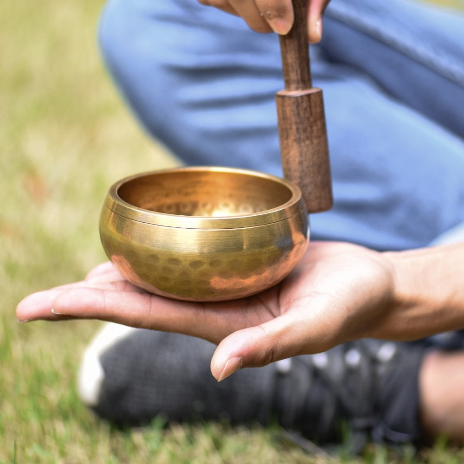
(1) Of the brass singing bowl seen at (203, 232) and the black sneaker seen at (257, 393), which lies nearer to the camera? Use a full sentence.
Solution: In this photo, of the brass singing bowl seen at (203, 232) and the black sneaker seen at (257, 393), the one closer to the camera is the brass singing bowl.
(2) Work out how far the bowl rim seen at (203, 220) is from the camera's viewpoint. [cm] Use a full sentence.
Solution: The estimated depth of the bowl rim seen at (203, 220) from the camera is 45.7 cm.
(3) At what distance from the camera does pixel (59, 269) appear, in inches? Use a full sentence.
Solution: Pixel (59, 269) has a depth from the camera of 30.7 in.
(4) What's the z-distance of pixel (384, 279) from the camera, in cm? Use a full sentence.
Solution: The distance between the lens and pixel (384, 279) is 49.3 cm.
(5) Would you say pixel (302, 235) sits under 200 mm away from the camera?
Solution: no
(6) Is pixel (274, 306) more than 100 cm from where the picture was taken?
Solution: no
